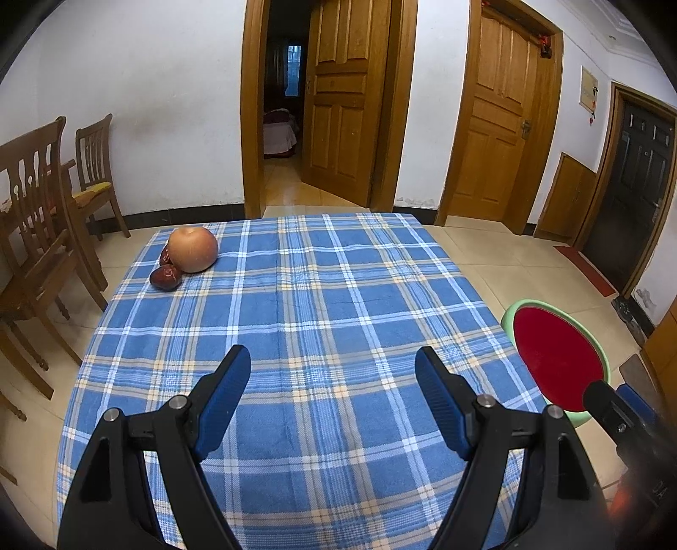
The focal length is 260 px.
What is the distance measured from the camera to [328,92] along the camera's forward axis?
1.654 meters

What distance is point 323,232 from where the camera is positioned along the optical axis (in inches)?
17.73

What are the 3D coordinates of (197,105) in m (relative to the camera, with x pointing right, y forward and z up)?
(-0.814, 1.112, 1.025)

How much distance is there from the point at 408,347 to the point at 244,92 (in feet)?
5.056

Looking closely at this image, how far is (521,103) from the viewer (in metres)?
1.347

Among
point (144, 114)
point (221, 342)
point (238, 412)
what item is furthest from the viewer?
point (144, 114)

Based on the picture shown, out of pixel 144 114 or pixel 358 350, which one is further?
pixel 144 114

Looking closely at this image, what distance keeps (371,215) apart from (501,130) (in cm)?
193.8

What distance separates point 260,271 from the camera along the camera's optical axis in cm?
35.6

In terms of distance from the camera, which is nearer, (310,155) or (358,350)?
(358,350)

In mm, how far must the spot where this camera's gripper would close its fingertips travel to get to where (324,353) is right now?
137

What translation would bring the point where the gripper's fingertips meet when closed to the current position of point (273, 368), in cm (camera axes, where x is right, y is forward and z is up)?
(-6.2, 11.1, -5.2)

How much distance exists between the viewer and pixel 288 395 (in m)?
0.220

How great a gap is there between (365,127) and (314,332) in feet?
5.759

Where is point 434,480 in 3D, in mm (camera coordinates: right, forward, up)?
(83, 158, -168)

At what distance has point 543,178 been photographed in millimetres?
1576

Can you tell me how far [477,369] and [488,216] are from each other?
2.278 meters

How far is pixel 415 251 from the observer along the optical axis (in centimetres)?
42.1

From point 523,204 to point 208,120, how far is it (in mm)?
2506

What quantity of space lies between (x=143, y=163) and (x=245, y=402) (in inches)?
71.09

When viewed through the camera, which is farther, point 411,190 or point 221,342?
point 411,190

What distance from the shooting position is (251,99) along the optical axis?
1.157m

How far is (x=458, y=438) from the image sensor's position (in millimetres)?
63

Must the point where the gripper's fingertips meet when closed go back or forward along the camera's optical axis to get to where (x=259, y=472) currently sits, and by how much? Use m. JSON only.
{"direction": "forward", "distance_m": 0.029}

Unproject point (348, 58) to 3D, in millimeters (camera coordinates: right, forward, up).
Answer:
(91, 1379, 1614)

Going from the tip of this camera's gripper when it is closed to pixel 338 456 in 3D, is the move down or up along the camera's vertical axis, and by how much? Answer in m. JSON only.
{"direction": "down", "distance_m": 0.110}

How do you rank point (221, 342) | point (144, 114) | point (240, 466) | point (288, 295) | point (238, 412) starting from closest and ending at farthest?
point (240, 466), point (238, 412), point (221, 342), point (288, 295), point (144, 114)
